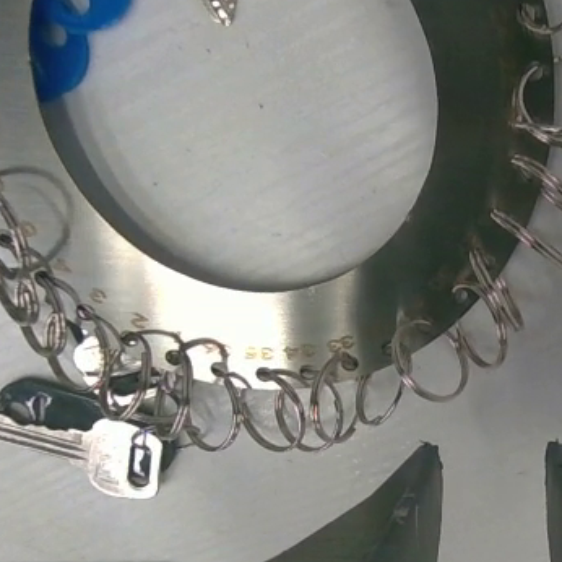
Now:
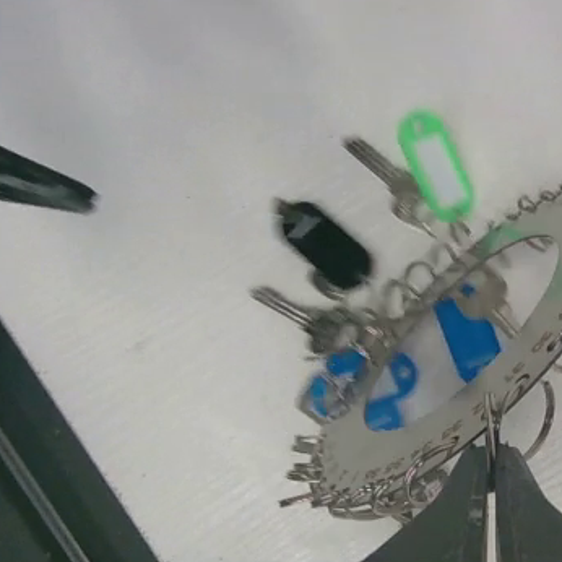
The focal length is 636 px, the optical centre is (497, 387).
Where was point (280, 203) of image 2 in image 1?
out of view
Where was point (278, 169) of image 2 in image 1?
out of view
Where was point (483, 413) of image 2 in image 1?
moved
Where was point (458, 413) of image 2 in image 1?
moved
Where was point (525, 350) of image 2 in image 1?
moved
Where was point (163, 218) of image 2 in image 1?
out of view
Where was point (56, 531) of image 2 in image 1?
out of view
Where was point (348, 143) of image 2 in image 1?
out of view
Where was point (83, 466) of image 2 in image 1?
out of view
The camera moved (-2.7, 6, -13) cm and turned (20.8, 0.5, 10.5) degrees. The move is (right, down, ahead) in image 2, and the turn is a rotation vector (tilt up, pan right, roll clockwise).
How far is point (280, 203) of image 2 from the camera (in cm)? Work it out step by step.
Match in image 1: out of view, so can't triangulate
Depth by eye ≈ 28.2 cm
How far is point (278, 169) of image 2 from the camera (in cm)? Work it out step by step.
Match in image 1: out of view, so can't triangulate
Depth by eye ≈ 28.1 cm
